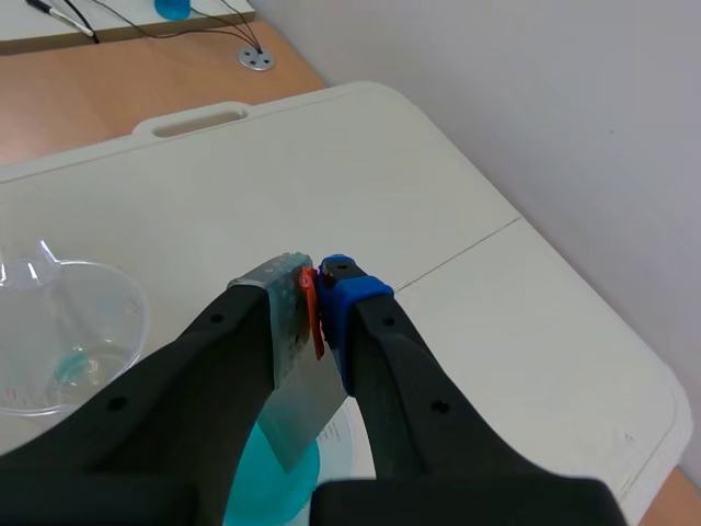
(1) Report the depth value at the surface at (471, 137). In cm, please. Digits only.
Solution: 67.9
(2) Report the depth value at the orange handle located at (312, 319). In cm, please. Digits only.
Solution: 12.7
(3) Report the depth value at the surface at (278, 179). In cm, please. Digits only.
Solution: 44.0
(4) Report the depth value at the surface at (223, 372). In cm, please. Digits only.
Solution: 8.3
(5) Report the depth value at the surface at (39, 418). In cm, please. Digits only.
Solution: 28.0
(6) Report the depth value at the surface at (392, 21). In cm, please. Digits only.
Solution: 69.4
